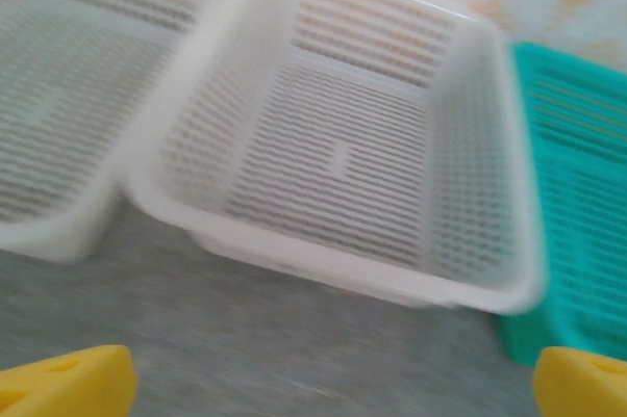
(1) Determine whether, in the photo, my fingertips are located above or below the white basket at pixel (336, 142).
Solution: below
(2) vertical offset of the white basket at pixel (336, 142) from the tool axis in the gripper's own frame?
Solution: down 0.045 metres
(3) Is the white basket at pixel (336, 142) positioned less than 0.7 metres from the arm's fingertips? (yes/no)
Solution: yes
